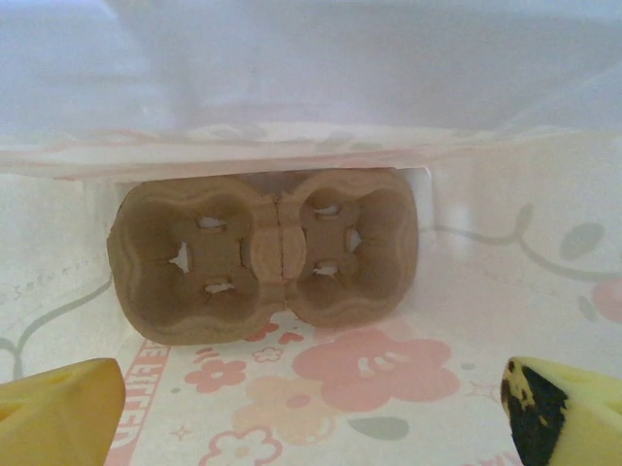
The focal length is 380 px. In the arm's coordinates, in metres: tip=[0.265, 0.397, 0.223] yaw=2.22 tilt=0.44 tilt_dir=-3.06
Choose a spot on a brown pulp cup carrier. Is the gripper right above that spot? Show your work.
Brown pulp cup carrier: pixel (325, 251)
Going straight down, the gripper lands at: (251, 270)
Error right in the image ≈ 0.064 m
Error up in the image ≈ 0.002 m
Image right, in the arm's axes = (cos(yaw), sin(yaw)) = (cos(2.22), sin(2.22)) = (-0.605, 0.797)
Image up, in the arm's axes = (-sin(yaw), cos(yaw)) = (-0.797, -0.605)
Move = error right * image right + error up * image up = 0.064 * (-0.605, 0.797) + 0.002 * (-0.797, -0.605) = (-0.040, 0.050) m
Goal = tip + move = (0.265, 0.397) + (-0.040, 0.050) = (0.225, 0.447) m
Length of the move = sqrt((-0.040)^2 + 0.050^2) = 0.064 m
Lined up (within 0.02 m)? 0.064 >= 0.02, so no
